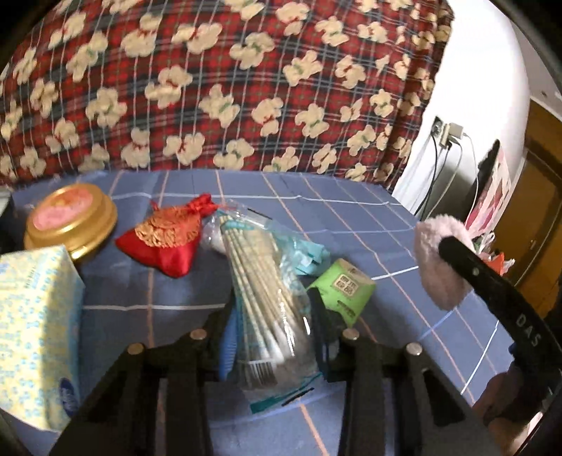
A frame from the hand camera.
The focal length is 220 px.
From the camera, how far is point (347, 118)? 39.4 centimeters
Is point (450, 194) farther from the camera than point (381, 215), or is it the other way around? Point (450, 194)
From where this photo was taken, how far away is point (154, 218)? 18.3 centimeters
